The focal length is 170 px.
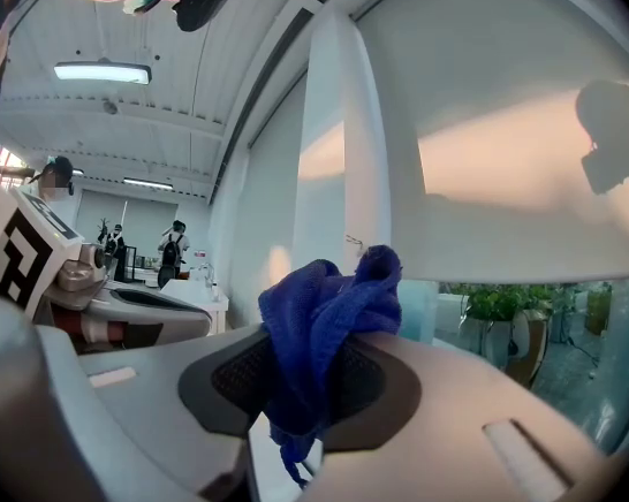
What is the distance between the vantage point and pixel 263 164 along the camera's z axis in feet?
4.413

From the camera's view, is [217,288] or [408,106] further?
[217,288]

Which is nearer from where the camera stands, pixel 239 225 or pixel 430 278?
pixel 430 278

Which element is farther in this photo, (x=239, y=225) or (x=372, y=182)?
(x=239, y=225)

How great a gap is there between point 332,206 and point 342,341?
1.055ft

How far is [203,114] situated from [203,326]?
265.8cm

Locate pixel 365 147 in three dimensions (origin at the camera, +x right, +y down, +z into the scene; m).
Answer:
(0.134, -0.261, 0.392)

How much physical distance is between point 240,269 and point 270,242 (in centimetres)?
65.2

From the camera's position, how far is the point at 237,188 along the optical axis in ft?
6.046

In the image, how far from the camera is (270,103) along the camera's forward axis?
4.229ft

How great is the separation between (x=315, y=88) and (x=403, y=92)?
1.019ft

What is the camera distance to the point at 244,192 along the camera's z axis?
1.697 meters

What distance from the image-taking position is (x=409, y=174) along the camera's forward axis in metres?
0.380

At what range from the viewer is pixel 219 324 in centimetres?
110.5

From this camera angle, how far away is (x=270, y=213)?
3.507ft

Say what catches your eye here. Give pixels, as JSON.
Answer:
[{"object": "long strip light", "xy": [101, 69]}]

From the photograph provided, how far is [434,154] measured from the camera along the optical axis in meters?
0.325

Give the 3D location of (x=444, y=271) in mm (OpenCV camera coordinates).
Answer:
(265, 44, 312)
